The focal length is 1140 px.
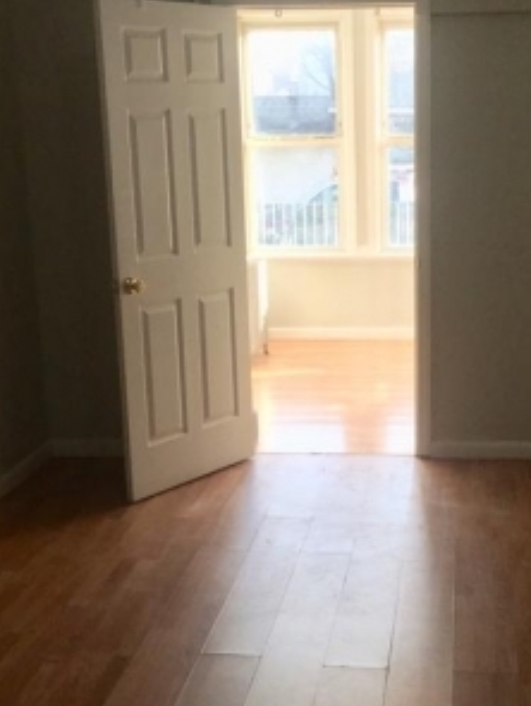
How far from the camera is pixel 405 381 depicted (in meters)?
6.86

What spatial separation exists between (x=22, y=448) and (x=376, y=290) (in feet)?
12.1

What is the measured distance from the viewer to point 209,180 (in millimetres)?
4989

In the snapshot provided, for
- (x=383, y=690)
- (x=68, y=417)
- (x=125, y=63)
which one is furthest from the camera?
(x=68, y=417)

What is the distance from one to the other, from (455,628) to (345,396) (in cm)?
315

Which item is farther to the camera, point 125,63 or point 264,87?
point 264,87

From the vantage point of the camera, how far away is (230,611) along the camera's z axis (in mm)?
3709

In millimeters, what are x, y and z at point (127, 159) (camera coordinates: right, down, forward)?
(-536, -761, 4621)

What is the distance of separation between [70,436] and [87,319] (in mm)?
585

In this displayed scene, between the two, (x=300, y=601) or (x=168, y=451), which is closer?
(x=300, y=601)

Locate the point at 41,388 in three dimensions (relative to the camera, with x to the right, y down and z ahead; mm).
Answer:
(-1042, 172, 5491)

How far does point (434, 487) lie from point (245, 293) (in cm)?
124

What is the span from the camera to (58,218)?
5344mm

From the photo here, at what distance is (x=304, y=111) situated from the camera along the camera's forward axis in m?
8.29

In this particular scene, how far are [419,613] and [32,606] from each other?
128 cm

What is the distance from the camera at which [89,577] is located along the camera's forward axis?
4.06m

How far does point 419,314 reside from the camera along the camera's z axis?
5199 millimetres

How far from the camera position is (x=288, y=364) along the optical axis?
296 inches

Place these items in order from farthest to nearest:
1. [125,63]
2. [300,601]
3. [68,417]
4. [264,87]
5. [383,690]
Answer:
[264,87] > [68,417] > [125,63] > [300,601] > [383,690]

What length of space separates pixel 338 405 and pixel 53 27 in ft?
8.11

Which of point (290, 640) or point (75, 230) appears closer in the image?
point (290, 640)

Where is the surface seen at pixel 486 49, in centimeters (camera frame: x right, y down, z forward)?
(96, -131, 493)

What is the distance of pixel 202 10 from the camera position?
15.9 ft
